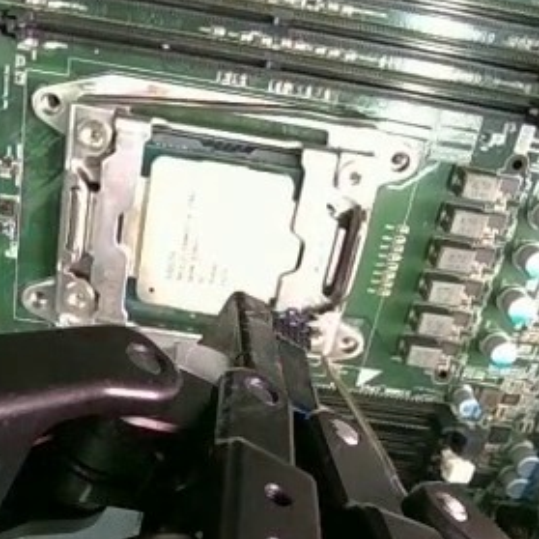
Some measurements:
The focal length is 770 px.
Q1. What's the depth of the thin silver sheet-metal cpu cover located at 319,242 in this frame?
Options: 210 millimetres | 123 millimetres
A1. 210 millimetres

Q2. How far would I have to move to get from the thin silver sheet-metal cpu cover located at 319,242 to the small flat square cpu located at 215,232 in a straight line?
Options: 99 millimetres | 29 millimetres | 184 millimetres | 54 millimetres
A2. 29 millimetres

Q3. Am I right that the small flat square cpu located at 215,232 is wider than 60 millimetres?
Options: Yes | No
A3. No

